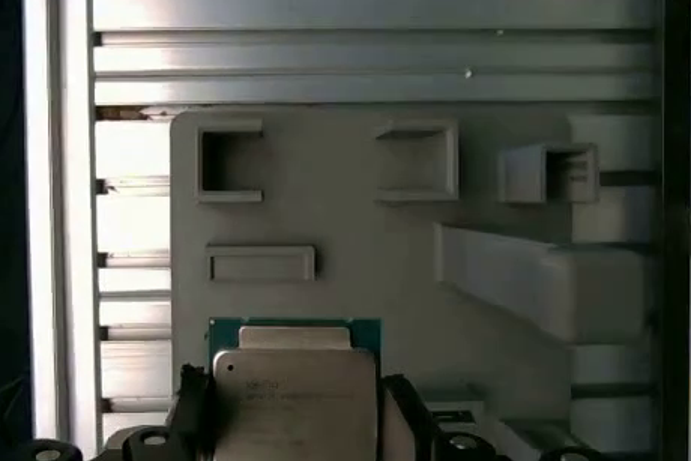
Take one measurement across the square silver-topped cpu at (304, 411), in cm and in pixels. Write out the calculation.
Actual span: about 3.9 cm
Edges: (218, 411), (376, 411)
Span in pixels = 376 - 218 = 158 px
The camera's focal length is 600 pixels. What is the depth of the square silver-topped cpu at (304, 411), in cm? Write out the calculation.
Distance from the camera = focal length * actual span / span in pixels = 600 * 3.9 / 158 = 14.8 cm
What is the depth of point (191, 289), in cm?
31.1
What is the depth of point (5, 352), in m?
1.122
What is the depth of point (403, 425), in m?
0.129
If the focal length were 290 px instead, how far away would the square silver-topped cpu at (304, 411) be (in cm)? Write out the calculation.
Distance from the camera = focal length * actual span / span in pixels = 290 * 3.9 / 158 = 7.2 cm
